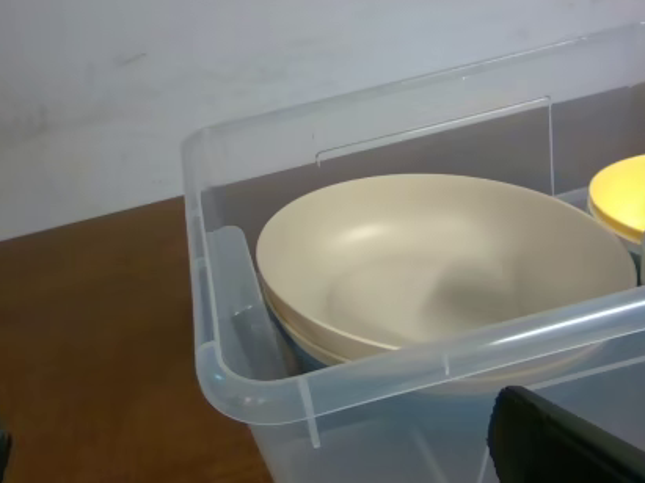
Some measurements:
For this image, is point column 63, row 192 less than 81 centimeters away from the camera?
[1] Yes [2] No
1
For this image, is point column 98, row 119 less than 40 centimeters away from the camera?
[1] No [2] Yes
1
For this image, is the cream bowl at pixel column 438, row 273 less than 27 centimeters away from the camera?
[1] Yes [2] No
2
